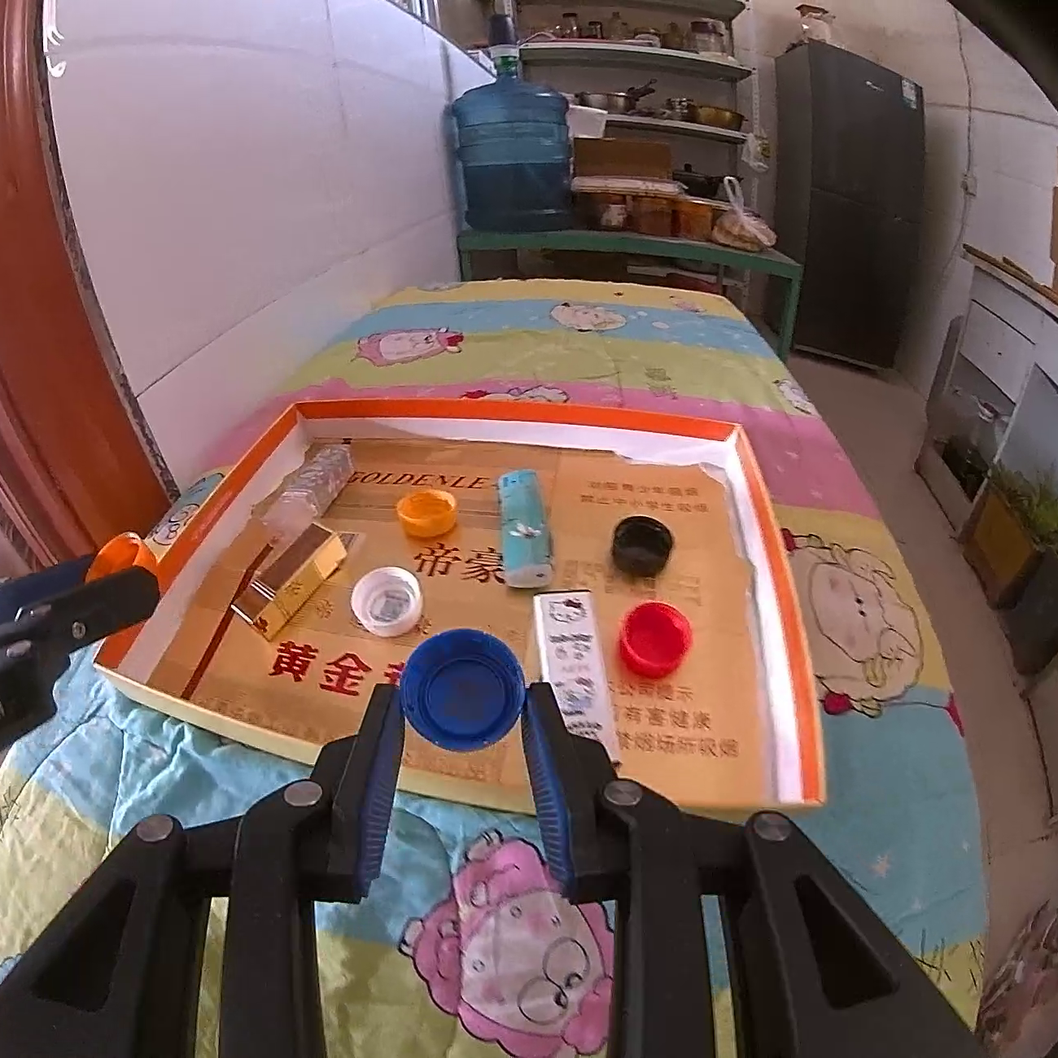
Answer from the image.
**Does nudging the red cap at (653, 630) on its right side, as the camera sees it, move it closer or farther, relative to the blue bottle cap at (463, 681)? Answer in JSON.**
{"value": "closer"}

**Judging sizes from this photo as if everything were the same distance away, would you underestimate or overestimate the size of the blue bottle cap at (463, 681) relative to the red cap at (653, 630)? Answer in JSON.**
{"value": "overestimate"}

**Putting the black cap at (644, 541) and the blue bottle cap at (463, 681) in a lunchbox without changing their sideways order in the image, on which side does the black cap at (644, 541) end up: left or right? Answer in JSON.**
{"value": "right"}

